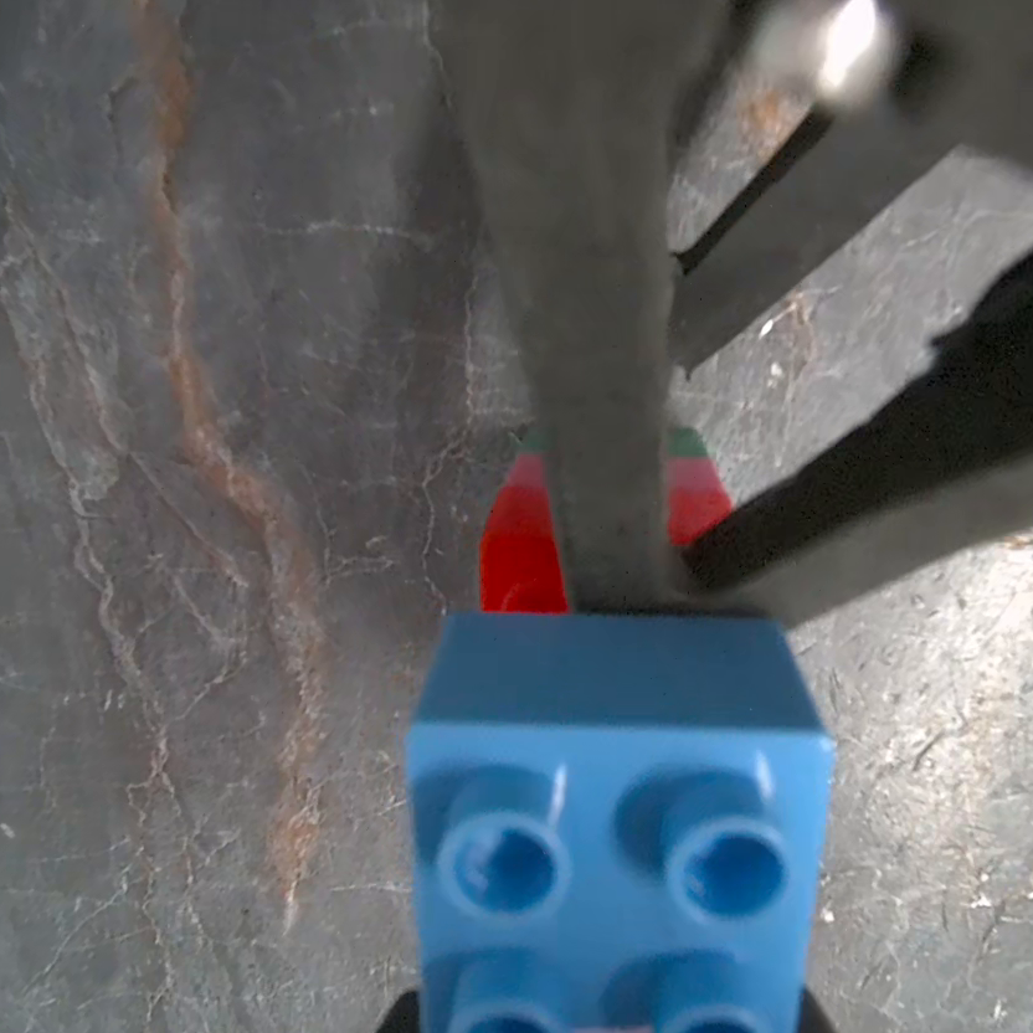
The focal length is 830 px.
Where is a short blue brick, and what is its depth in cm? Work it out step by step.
Position in the image: (615, 754)
Edge pixels: (422, 977), (802, 977)
Apparent size = 802 - 422 = 380 px
Actual size ≈ 3.1 cm
Depth = focal length * actual size / apparent size = 830 * 3.1 / 380 = 6.8 cm
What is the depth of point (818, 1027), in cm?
8.3
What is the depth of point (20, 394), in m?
0.154
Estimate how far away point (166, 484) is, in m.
0.159
